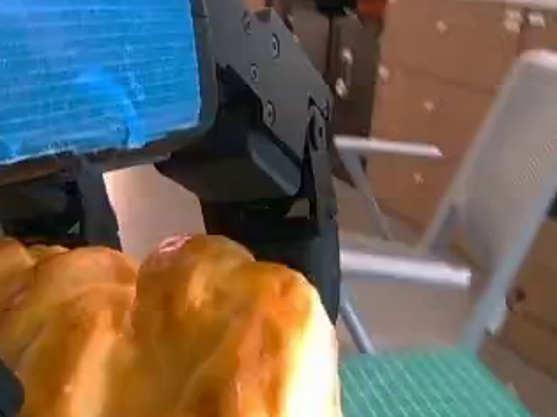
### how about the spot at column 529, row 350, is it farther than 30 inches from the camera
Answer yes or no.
yes

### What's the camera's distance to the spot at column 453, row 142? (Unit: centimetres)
I'd estimate 240.6 centimetres.

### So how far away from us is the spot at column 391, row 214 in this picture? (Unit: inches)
I'd estimate 104.8 inches.

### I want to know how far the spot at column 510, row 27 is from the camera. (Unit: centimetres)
218.5 centimetres, roughly.

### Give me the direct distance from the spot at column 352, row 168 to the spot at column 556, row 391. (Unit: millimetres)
Somewhere around 828 millimetres.

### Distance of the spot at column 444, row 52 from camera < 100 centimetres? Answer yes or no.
no

